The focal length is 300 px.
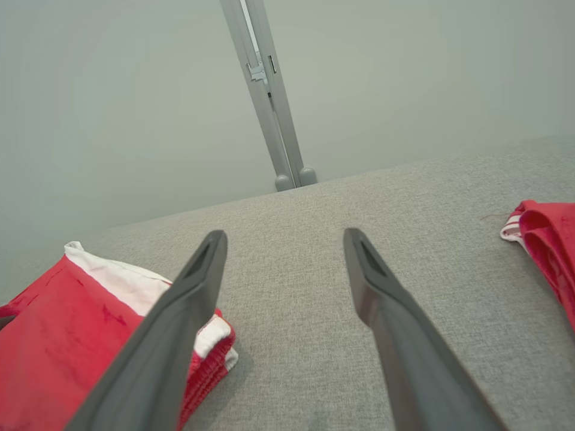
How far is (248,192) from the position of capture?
72.0 cm

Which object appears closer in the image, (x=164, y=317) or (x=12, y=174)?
(x=164, y=317)

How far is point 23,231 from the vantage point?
764mm

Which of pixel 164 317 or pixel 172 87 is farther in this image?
pixel 172 87

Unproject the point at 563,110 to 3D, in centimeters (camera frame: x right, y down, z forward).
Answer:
(56.4, -21.5, 60.6)

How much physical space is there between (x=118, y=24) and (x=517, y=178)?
0.67 metres

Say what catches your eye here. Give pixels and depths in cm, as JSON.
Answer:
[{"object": "metal post", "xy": [262, 93], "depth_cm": 60.3}]

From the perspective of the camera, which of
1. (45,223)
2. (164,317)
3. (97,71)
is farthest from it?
(45,223)

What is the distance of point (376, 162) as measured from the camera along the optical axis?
0.68m

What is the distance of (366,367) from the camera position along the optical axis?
0.17 m

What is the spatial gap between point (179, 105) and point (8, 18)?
0.35 metres

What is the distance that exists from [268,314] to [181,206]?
1.923 ft

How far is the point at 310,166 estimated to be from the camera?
684 millimetres

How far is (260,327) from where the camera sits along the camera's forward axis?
0.694ft

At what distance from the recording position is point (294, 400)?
0.17 metres

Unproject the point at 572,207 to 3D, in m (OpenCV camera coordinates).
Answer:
(0.179, -0.005, 0.187)

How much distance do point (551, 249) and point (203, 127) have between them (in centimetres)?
61.1

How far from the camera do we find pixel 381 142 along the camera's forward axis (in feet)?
2.14
